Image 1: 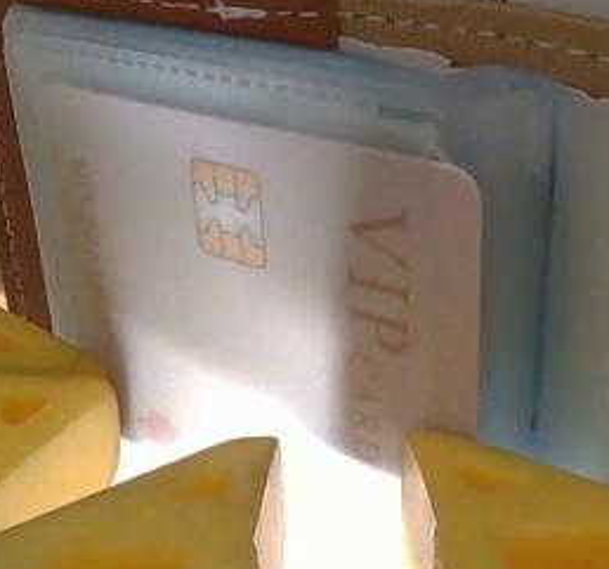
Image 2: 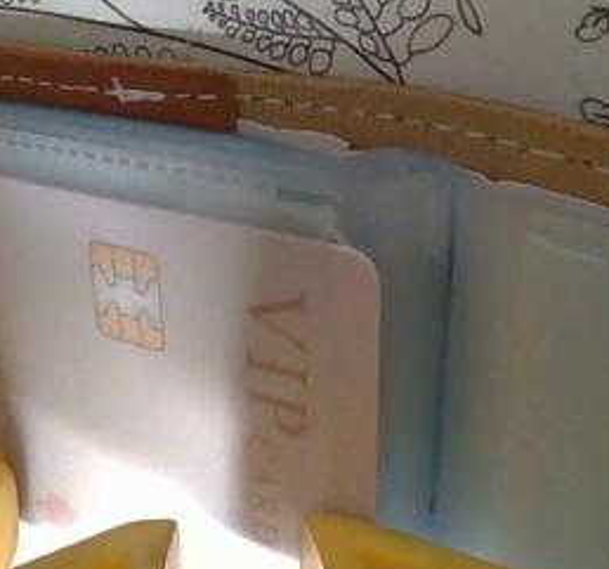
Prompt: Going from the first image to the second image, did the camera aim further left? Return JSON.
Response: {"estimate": "no"}

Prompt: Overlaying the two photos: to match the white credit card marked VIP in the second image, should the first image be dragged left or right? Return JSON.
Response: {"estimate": "left"}

